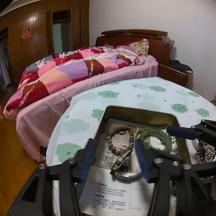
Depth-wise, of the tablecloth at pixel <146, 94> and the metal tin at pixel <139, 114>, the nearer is the metal tin.
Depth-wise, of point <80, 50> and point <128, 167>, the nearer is point <128, 167>.
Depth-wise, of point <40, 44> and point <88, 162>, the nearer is point <88, 162>.
